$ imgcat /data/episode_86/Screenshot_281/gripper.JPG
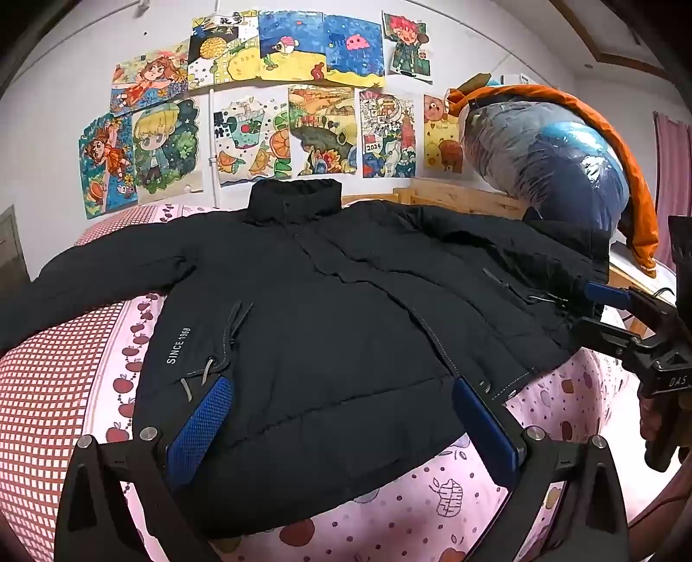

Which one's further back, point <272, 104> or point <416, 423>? point <272, 104>
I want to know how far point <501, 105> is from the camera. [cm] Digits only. 42.7
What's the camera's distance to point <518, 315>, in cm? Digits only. 20.6
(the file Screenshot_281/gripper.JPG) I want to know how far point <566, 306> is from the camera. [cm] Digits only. 23.6
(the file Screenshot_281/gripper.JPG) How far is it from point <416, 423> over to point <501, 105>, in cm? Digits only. 70.4
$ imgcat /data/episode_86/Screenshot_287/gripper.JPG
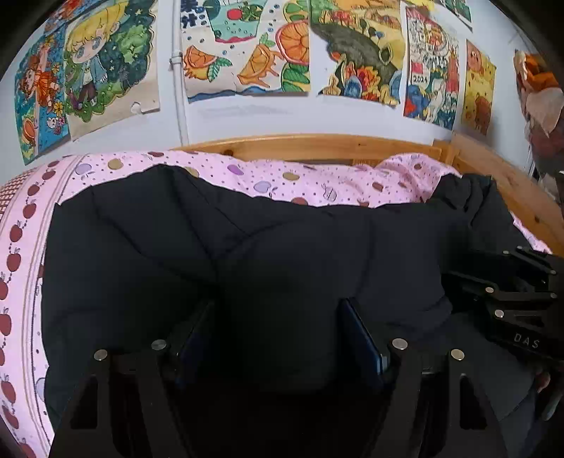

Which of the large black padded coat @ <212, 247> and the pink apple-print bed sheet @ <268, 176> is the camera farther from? pink apple-print bed sheet
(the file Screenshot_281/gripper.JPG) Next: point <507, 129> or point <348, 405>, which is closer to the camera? point <348, 405>
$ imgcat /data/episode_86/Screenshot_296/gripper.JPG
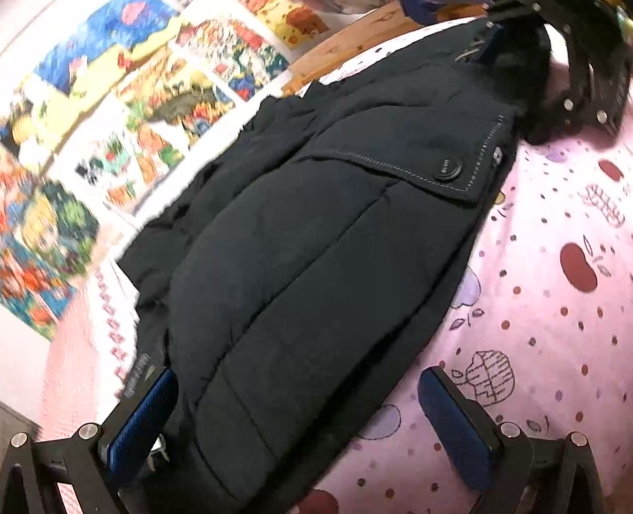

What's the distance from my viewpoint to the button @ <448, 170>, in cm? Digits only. 11.1
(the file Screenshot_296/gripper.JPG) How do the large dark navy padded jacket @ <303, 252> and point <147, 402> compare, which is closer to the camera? point <147, 402>
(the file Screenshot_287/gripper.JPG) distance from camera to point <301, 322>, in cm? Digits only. 9.2
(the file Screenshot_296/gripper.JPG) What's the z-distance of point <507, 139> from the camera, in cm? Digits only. 10.6
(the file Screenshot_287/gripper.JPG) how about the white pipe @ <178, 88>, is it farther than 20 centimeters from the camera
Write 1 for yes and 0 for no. 1
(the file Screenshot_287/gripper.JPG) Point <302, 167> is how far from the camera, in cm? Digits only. 25.9
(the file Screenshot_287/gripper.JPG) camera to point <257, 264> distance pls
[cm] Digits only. 10.3
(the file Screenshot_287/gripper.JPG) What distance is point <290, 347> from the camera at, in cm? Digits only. 8.7
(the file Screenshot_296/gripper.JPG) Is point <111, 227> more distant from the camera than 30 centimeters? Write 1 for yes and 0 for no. 1
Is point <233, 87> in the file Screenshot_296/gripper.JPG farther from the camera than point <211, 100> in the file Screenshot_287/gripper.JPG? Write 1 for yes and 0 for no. 1
